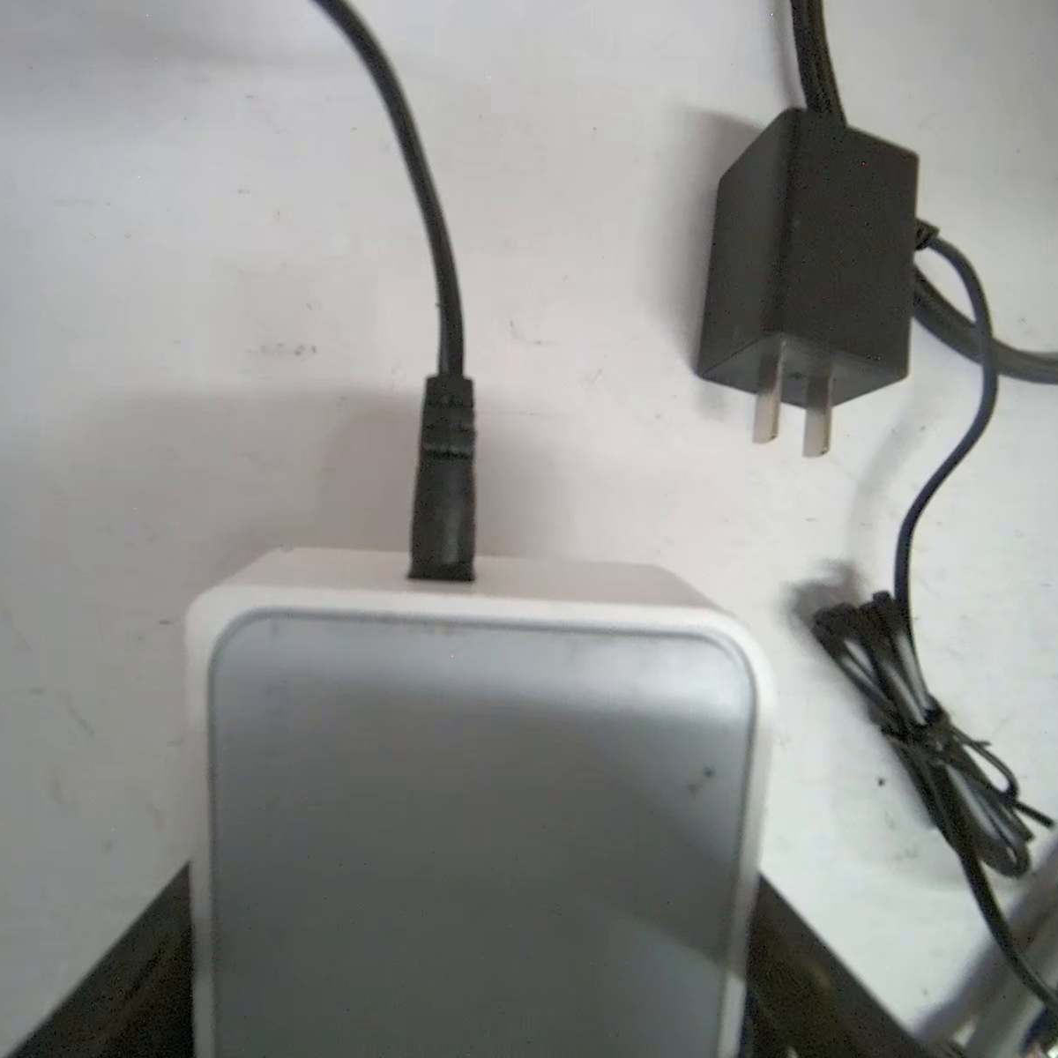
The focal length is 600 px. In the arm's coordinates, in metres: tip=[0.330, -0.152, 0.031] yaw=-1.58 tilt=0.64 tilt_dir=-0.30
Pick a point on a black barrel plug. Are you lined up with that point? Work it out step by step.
Black barrel plug: at (444, 494)
Spot straight below the gripper: (454, 860)
Error right in the image ~ -0.007 m
Error up in the image ~ 0.050 m
Image right, in the arm's axes = (cos(yaw), sin(yaw)) = (cos(-1.58), sin(-1.58)) = (-0.009, -1.000)
Image up, in the arm's axes = (-sin(yaw), cos(yaw)) = (1.000, -0.009)
Move = error right * image right + error up * image up = -0.007 * (-0.009, -1.000) + 0.050 * (1.000, -0.009) = (0.050, 0.007) m
Target = tip + move = (0.330, -0.152) + (0.050, 0.007) = (0.380, -0.145) m
Length of the move = sqrt(0.050**2 + 0.007**2) = 0.050 m
Lined up (within 0.02 m)? 0.050 >= 0.02, so no
